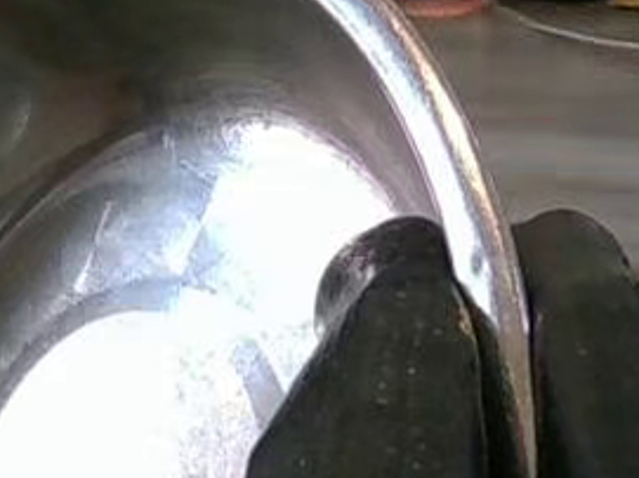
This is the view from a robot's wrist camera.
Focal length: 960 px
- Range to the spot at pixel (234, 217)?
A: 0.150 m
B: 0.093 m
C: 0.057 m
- A
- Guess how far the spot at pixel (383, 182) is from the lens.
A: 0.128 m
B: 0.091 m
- A
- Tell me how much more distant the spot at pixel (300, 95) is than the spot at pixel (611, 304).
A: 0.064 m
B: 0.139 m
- A
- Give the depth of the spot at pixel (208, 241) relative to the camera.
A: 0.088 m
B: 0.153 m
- B
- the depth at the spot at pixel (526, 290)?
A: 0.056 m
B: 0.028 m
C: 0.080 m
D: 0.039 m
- C
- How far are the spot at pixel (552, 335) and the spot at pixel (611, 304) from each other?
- 0.006 m
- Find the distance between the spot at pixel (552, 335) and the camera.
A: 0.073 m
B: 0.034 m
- A
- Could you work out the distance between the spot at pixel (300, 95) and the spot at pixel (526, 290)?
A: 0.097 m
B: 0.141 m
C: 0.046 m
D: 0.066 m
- D
